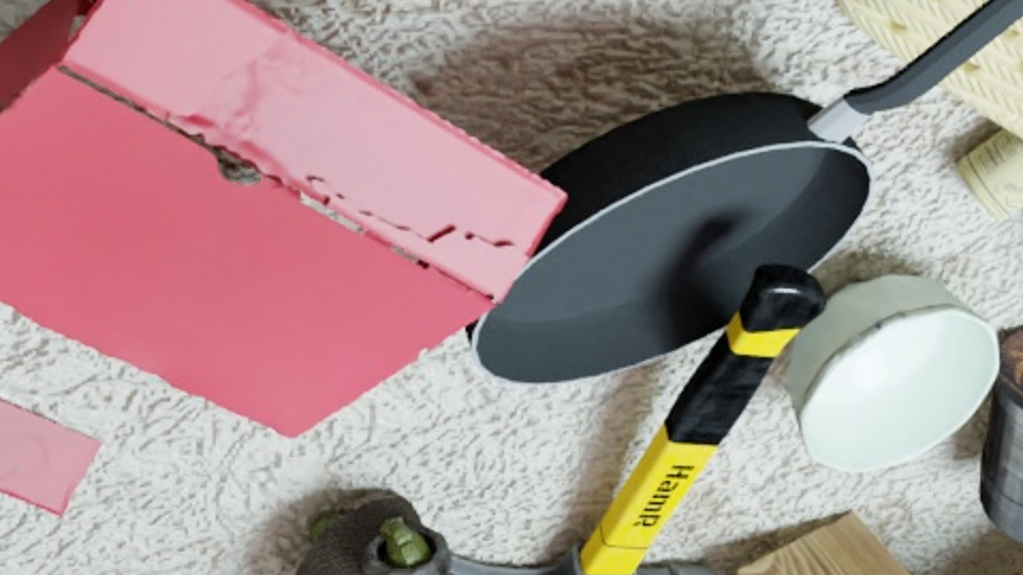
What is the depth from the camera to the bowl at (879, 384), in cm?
104.2
